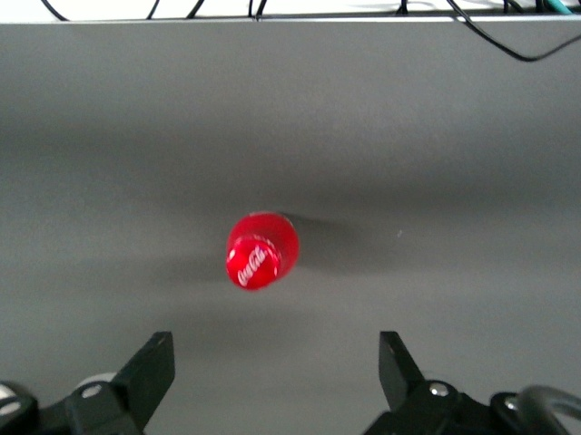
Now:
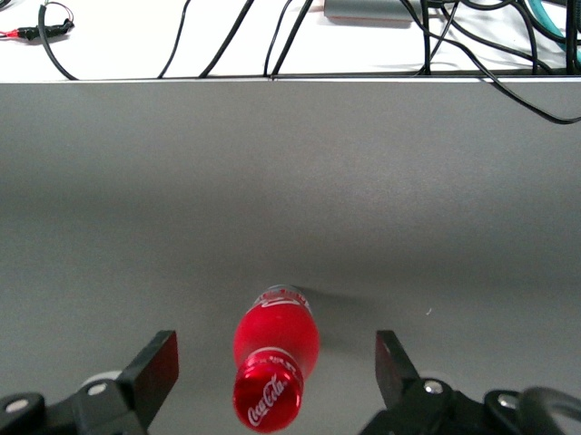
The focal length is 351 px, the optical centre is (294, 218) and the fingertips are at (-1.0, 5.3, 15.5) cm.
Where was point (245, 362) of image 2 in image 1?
[234, 244]
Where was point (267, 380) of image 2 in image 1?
[251, 250]
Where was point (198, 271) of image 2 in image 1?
[193, 200]
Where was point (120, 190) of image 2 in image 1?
[117, 128]
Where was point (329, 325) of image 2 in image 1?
[312, 246]
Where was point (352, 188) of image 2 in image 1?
[332, 123]
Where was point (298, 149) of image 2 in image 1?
[282, 88]
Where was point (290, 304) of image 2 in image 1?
[274, 216]
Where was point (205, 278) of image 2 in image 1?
[200, 206]
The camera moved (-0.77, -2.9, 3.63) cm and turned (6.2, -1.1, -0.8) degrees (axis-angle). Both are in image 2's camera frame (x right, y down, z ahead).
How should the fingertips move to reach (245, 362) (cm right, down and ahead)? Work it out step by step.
Same point in image 1: (234, 244)
Lens distortion: small
Corrected for the turn = (234, 244) rotated by (-6.2, 1.1, 0.8) degrees = (240, 282)
Parallax in y = 282 - 362 = -80 px
Pixels from centre = 282 - 218 = 64 px
Depth = (focal length × move down - pixels from centre × move ahead) / parallax = (351 × (-2.9) - 64 × 3.63) / (-80) = (-1017.9 - 232.32) / (-80) = -1250.22 / (-80) = 15.6 cm
Right of the camera = (x - centre x) × depth / focal length = (245 - 294) × 15.6 / 351 = -2.2 cm
Down from the camera = (y - centre y) × depth / focal length = (362 - 218) × 15.6 / 351 = 6.4 cm
From the fingertips = (right, down, depth) - fingertips = (-2.2, 6.4, 15.6) - (-1.0, 5.3, 15.5) = (-1.2, 1.1, 0.1) cm
If I closed now, would that point be between the fingertips? maybe
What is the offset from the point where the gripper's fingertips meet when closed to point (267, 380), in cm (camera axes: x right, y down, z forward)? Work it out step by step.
Same point in image 1: (251, 250)
Lens distortion: small
Corrected for the turn = (251, 250) rotated by (-6.2, 1.1, 0.8) degrees = (256, 288)
Parallax in y = 288 - 380 = -92 px
Pixels from centre = 288 - 218 = 70 px
Depth = (focal length × move down - pixels from centre × move ahead) / parallax = (351 × (-2.9) - 70 × 3.63) / (-92) = (-1017.9 - 254.1) / (-92) = -1272 / (-92) = 13.8 cm
Right of the camera = (x - centre x) × depth / focal length = (267 - 294) × 13.8 / 351 = -1.1 cm
Down from the camera = (y - centre y) × depth / focal length = (380 - 218) × 13.8 / 351 = 6.4 cm
From the fingertips = (right, down, depth) - fingertips = (-1.1, 6.4, 13.8) - (-1.0, 5.3, 15.5) = (-0.1, 1.1, -1.7) cm
If I closed now, would that point be between the fingertips? yes
